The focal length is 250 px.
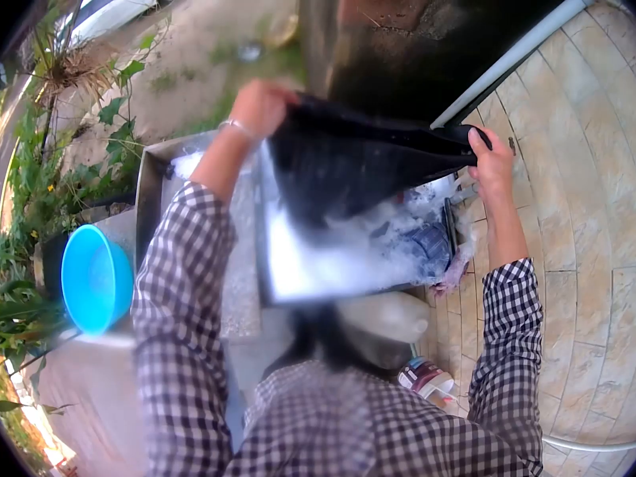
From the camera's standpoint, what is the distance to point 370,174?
0.430m

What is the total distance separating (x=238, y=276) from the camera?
0.580 m

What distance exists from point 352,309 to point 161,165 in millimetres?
914

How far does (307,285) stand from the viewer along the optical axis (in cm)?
60.0

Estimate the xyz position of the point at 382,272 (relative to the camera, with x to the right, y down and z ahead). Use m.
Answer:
(0.166, 0.087, 0.610)

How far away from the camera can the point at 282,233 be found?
2.056 feet

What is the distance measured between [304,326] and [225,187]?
1045mm

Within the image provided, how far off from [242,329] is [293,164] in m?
0.373

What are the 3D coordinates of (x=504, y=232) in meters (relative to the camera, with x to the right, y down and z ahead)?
(0.258, -0.009, 0.268)

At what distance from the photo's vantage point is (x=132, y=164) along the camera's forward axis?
1468 mm

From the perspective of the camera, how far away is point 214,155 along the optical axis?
0.240 meters

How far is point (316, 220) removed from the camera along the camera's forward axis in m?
0.621

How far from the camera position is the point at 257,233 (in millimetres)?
631

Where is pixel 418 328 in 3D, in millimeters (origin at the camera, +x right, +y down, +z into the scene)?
(385, 348, 844)

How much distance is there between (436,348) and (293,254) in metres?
0.703

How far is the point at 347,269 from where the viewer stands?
60.7cm
